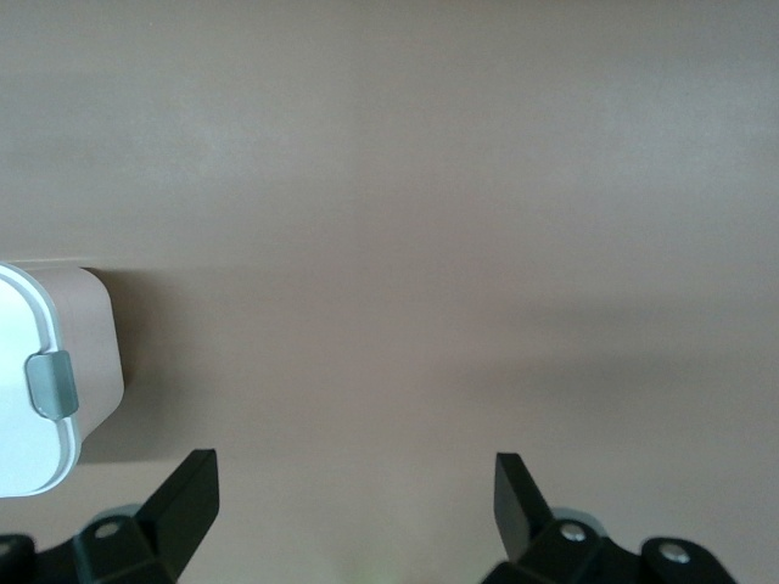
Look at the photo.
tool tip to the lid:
432 millimeters
